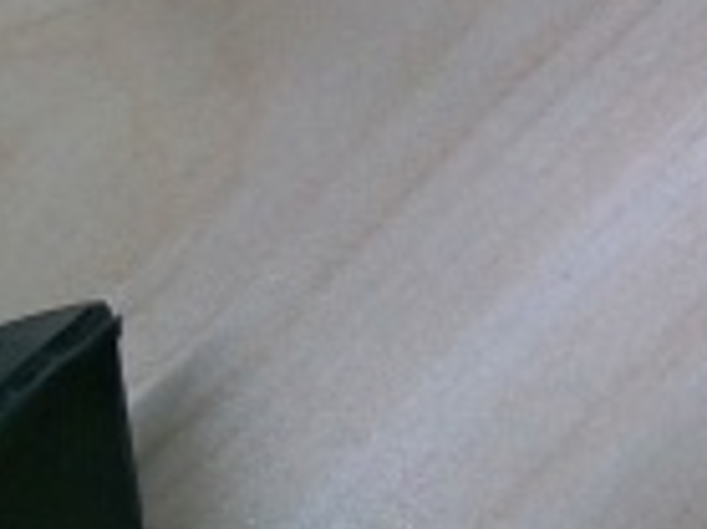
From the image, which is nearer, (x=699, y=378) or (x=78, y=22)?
(x=699, y=378)

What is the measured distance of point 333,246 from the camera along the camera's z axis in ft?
0.356

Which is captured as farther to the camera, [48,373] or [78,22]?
[78,22]

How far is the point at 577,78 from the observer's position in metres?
0.111

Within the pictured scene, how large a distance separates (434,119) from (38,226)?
4.0 centimetres

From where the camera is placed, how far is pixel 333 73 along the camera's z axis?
0.115 m

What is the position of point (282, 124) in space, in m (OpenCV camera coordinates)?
(-0.007, -0.014, 0.114)

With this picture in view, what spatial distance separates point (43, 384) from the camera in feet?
0.256

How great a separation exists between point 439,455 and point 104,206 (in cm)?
4.2

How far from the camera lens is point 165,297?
0.109 metres

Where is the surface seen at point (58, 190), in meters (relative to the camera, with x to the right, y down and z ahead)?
(-0.028, -0.007, 0.115)

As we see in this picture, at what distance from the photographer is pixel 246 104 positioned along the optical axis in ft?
0.379

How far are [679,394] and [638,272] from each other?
1.2cm

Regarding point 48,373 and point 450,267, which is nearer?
point 48,373

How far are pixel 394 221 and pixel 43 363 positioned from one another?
0.128 ft

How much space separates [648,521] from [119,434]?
0.147ft

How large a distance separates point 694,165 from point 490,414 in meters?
0.032

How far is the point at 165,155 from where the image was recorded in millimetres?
115

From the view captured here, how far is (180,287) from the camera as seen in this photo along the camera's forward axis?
0.109 metres

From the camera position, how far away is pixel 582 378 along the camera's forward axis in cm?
10.0

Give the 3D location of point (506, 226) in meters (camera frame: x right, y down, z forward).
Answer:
(0.015, -0.004, 0.107)
